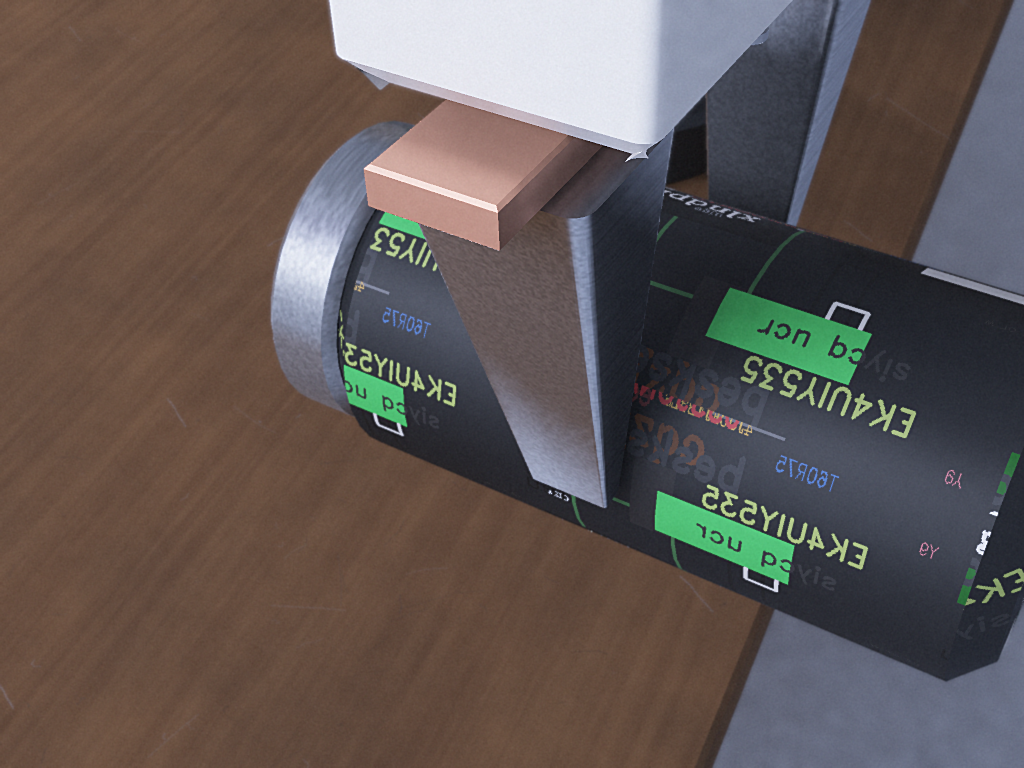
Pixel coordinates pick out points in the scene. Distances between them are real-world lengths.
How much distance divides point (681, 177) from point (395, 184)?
0.467 metres

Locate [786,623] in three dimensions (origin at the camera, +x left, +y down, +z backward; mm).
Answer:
(-256, 223, -1270)

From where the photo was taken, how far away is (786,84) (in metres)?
0.231

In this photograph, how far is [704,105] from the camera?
591mm

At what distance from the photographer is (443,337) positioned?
22.7cm

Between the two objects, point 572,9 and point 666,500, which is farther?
point 666,500

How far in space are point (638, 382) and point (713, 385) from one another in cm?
1.2

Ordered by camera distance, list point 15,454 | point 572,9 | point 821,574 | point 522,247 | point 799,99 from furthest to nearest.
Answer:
point 15,454 > point 799,99 > point 821,574 > point 522,247 > point 572,9

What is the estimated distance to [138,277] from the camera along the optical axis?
0.573 meters

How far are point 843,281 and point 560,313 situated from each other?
6.0 cm

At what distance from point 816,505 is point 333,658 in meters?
0.267

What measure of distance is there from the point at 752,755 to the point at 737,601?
30.63 inches

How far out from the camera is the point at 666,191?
235mm

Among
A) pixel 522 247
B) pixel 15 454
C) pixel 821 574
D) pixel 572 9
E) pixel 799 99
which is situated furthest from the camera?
pixel 15 454

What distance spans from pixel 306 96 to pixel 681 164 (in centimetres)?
19.3

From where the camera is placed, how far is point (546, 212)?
15.4cm

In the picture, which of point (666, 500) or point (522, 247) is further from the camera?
point (666, 500)

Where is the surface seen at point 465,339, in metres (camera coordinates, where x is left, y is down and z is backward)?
(0.008, -0.007, -0.225)

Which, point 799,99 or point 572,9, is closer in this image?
point 572,9

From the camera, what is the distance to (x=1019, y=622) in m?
1.265

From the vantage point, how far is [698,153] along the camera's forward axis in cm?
59.8

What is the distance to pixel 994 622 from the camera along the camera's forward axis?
199 millimetres

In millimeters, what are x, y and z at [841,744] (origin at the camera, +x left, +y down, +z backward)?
(-285, 312, -1180)
